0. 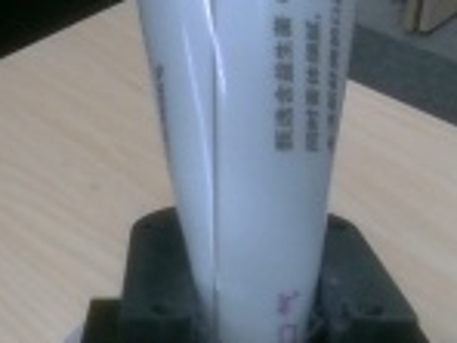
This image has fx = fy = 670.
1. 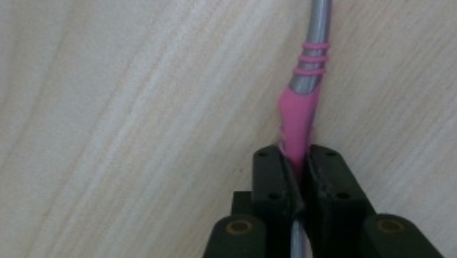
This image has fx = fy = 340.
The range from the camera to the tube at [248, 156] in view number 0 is 3.1in.
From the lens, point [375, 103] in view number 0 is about 19.4in away.
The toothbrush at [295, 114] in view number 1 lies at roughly 3.3in from the camera.
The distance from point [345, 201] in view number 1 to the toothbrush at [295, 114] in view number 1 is 1.0in.
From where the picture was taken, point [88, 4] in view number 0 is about 27.1in away.
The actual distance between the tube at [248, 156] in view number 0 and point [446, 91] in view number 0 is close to 62.8in.
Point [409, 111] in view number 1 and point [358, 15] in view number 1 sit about 1.3in from each other.
